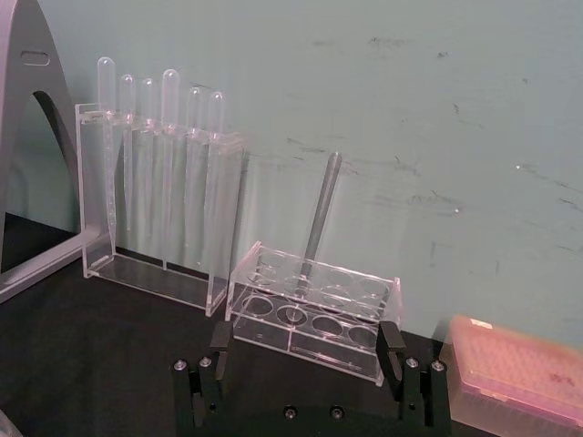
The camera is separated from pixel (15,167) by 48.1 centimeters.
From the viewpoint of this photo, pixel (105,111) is 34.7 centimeters away.
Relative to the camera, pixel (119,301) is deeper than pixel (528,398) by 9.2 centimeters.
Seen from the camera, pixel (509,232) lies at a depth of 34.0 centimeters.
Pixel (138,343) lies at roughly 32.5 centimeters from the camera.
